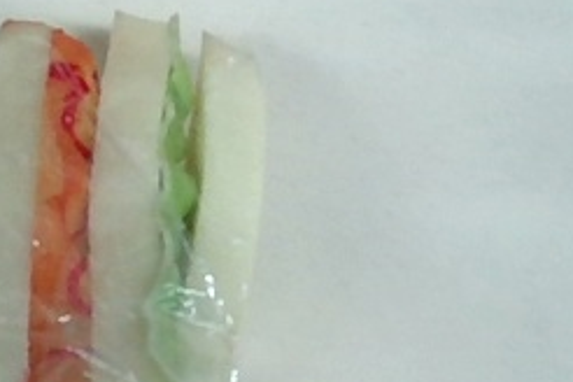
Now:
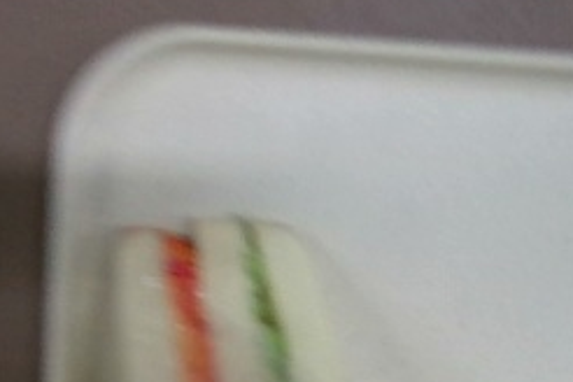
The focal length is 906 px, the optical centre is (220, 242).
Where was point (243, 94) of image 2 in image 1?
out of view
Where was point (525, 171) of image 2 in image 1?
out of view
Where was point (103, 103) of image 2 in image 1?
out of view
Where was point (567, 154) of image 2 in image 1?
out of view
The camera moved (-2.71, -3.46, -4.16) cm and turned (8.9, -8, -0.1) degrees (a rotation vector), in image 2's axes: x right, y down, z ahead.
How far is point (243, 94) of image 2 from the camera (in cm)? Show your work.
Match in image 1: out of view, so can't triangulate
Estimated depth ≈ 24.3 cm
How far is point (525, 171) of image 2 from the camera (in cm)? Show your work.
Match in image 1: out of view, so can't triangulate
Estimated depth ≈ 24.9 cm
